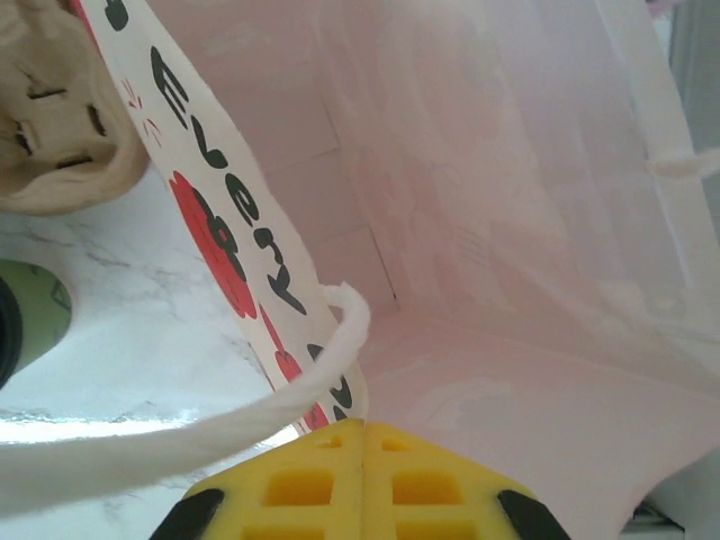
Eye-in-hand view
Pixel column 312, row 219 is at a depth of 0.34 m.
Relative to the camera, pixel column 47, row 300 sits at a depth of 0.26 m.
Comparing pixel column 6, row 233 with pixel column 204, row 192, the nearer to the camera is pixel column 204, row 192.
